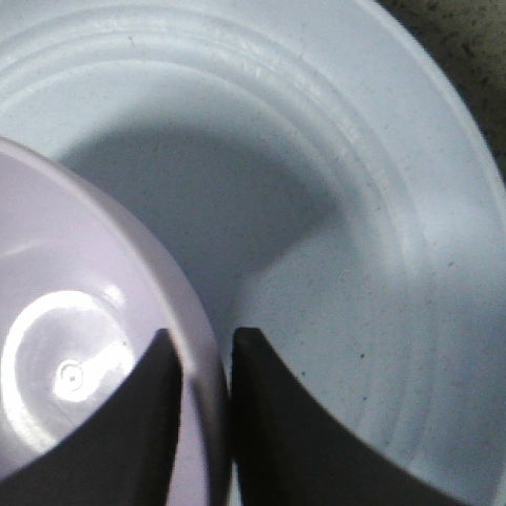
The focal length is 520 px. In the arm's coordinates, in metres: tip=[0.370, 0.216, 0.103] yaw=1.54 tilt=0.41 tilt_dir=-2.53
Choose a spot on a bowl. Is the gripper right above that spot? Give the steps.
Bowl: pixel (23, 292)
Where the gripper would land: (213, 363)
Error right in the picture ≈ -0.065 m
Error up in the picture ≈ 0.009 m
Picture right, in the arm's axes = (cos(yaw), sin(yaw)) = (cos(1.54), sin(1.54)) = (0.031, 1.000)
Picture up, in the arm's axes = (-sin(yaw), cos(yaw)) = (-1.000, 0.031)
Move = error right * picture right + error up * picture up = -0.065 * (0.031, 1.000) + 0.009 * (-1.000, 0.031) = (-0.011, -0.065) m
New position = tip + move = (0.370, 0.216) + (-0.011, -0.065) = (0.359, 0.151) m
Length of the move = sqrt((-0.011)^2 + (-0.065)^2) = 0.066 m
Lined up (within 0.02 m)? 0.066 >= 0.02, so no
